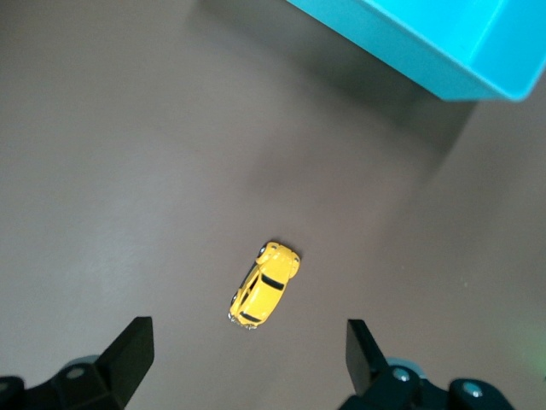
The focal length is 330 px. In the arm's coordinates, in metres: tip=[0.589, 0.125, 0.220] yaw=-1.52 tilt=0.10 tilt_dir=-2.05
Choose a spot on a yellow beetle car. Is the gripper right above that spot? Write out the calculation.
Yellow beetle car: pixel (258, 295)
Where the gripper would land: (246, 224)
Offset right in the picture: about 0.011 m
Offset up in the picture: about -0.076 m
Picture right, in the arm's axes = (cos(yaw), sin(yaw)) = (cos(-1.52), sin(-1.52)) = (0.051, -0.999)
Picture up, in the arm's axes = (-sin(yaw), cos(yaw)) = (0.999, 0.051)
Move = offset right * picture right + offset up * picture up = 0.011 * (0.051, -0.999) + (-0.076) * (0.999, 0.051) = (-0.075, -0.015) m
Target = tip + move = (0.589, 0.125) + (-0.075, -0.015) = (0.514, 0.110) m
Length of the move = sqrt((-0.075)^2 + (-0.015)^2) = 0.076 m
Lined up (within 0.02 m)? 0.076 >= 0.02, so no
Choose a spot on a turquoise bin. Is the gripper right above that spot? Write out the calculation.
Turquoise bin: pixel (465, 49)
Where the gripper would land: (246, 224)
Offset right in the picture: about 0.256 m
Offset up in the picture: about 0.200 m
Picture right, in the arm's axes = (cos(yaw), sin(yaw)) = (cos(-1.52), sin(-1.52)) = (0.051, -0.999)
Picture up, in the arm's axes = (-sin(yaw), cos(yaw)) = (0.999, 0.051)
Move = offset right * picture right + offset up * picture up = 0.256 * (0.051, -0.999) + 0.200 * (0.999, 0.051) = (0.213, -0.246) m
Target = tip + move = (0.589, 0.125) + (0.213, -0.246) = (0.802, -0.121) m
Length of the move = sqrt(0.213^2 + (-0.246)^2) = 0.325 m
Lined up (within 0.02 m)? 0.325 >= 0.02, so no
